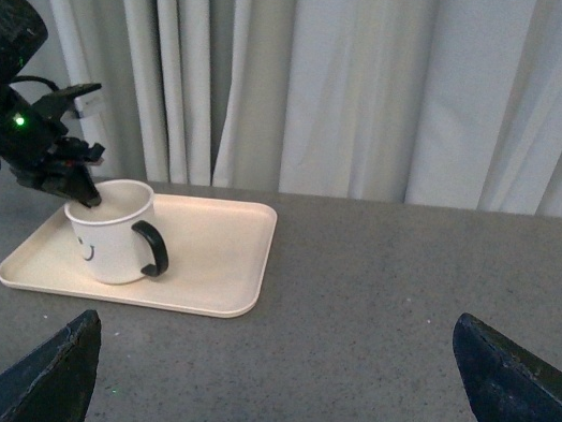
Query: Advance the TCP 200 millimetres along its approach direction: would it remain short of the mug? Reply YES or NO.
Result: YES
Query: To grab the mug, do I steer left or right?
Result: That's left.
